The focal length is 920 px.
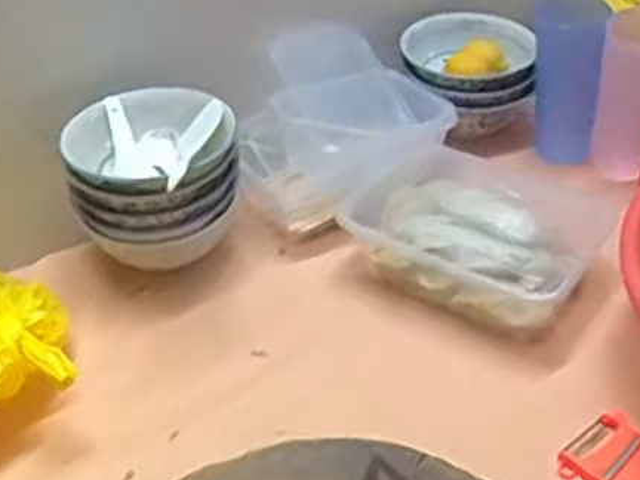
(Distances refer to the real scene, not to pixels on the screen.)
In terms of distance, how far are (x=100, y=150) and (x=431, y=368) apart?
34.6cm

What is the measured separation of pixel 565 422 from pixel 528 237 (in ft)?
0.565

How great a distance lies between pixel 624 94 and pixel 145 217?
18.70 inches

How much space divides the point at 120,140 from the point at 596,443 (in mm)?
483

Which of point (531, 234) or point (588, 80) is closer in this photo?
point (531, 234)

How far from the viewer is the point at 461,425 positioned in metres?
0.702

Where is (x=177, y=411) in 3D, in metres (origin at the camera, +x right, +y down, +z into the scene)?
(-0.113, 0.136, 0.752)

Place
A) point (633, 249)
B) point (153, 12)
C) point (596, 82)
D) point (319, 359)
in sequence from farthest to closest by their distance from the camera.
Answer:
point (153, 12) → point (596, 82) → point (319, 359) → point (633, 249)

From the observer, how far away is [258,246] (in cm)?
89.1

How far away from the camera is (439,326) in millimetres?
783

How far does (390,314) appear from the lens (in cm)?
79.2

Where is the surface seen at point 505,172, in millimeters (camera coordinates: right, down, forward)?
(179, -65, 867)

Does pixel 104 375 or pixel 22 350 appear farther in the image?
pixel 104 375

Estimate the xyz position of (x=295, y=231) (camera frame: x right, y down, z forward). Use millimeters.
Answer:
(-23, -9, 893)

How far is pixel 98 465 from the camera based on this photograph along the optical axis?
2.341 ft

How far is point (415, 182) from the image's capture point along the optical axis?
2.784ft

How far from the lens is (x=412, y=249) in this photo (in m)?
0.791

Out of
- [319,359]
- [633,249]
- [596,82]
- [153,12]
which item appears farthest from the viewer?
[153,12]

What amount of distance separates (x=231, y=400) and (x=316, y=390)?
69 mm

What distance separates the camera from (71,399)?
75.2 centimetres

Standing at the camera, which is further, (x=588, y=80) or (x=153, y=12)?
(x=153, y=12)

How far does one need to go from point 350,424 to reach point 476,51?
470 millimetres

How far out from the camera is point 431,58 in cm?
101.5
